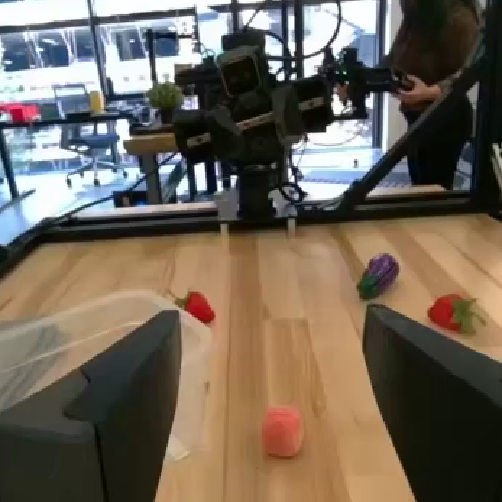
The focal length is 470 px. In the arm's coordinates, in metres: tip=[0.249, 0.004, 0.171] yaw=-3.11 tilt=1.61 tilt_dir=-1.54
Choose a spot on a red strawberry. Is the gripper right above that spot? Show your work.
Red strawberry: pixel (194, 298)
Going straight down, the gripper lands: below the image
Offset right in the image ≈ -0.055 m
Offset up in the image ≈ 0.349 m
Image right, in the arm's axes = (cos(yaw), sin(yaw)) = (cos(-3.11), sin(-3.11)) = (-1.000, -0.032)
Image up, in the arm's axes = (-sin(yaw), cos(yaw)) = (0.032, -1.000)
Move = offset right · image right + offset up · image up = -0.055 · (-1.000, -0.032) + 0.349 · (0.032, -1.000) = (0.066, -0.347) m
Target = tip + move = (0.249, 0.004) + (0.066, -0.347) = (0.315, -0.343) m
Length of the move = √(0.066² + (-0.347)²) = 0.353 m
Lined up (within 0.02 m)? 0.353 ≥ 0.02, so no
